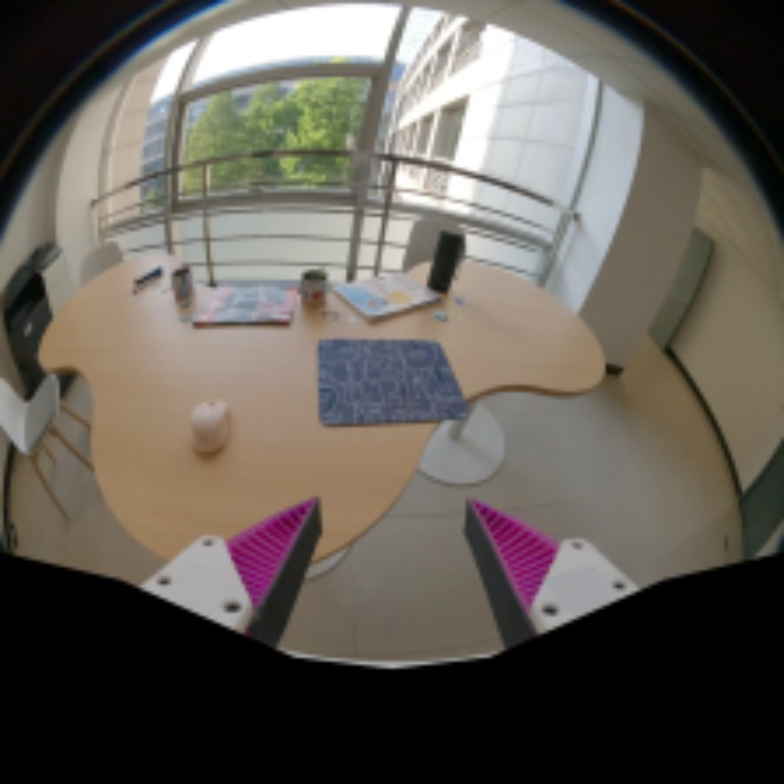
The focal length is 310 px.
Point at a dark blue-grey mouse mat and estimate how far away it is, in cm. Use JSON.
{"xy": [386, 379], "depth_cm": 64.7}
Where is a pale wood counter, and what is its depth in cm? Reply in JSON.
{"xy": [211, 491], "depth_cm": 40.8}
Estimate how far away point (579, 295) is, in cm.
180.8
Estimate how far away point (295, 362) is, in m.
0.642
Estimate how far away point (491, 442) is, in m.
1.520
